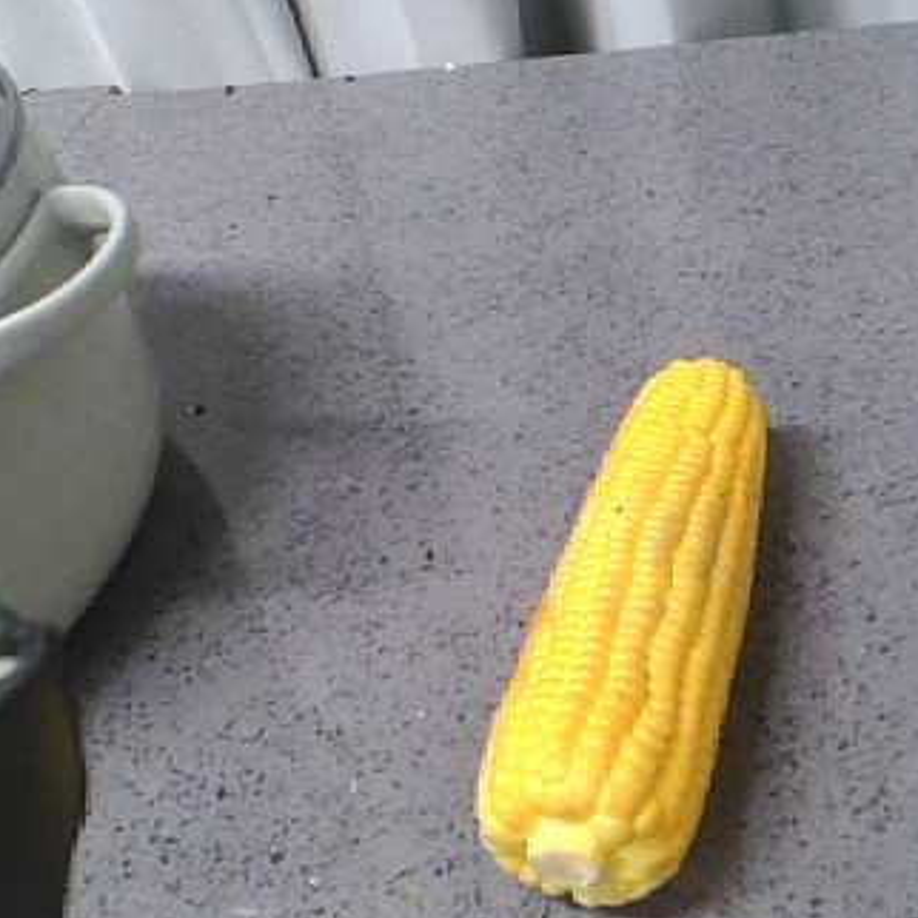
- Could you tell me whether the corn at [600, 756] would fit into a gap 3 cm wide?
(A) Yes
(B) No
- (B)
- What distance separates the corn at [600, 756] from the camera?
(A) 12 cm
(B) 29 cm
(C) 19 cm
(D) 45 cm
- (B)
